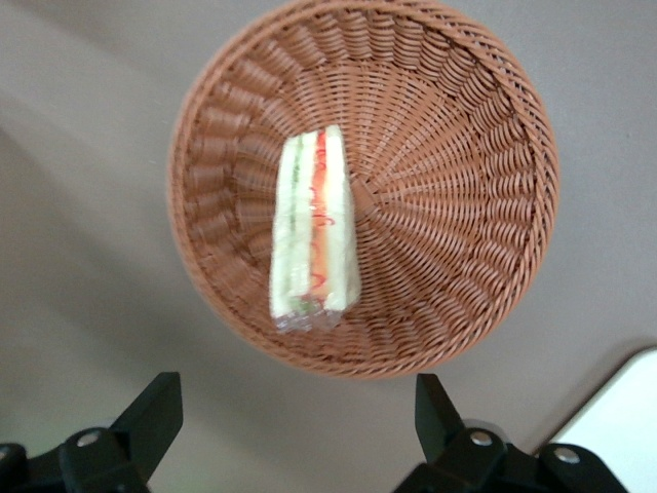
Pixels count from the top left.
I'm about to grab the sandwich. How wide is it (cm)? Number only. 6
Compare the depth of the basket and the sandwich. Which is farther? basket
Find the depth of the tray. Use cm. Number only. 37
